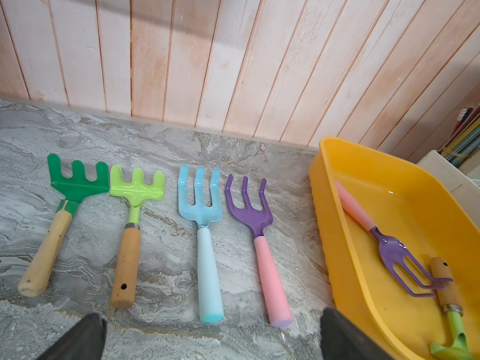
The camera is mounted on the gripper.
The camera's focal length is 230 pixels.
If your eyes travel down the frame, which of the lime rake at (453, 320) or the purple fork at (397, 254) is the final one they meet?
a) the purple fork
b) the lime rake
b

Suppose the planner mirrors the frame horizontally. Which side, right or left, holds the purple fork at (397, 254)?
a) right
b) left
b

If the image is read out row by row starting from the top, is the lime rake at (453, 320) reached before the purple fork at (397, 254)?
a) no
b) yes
a

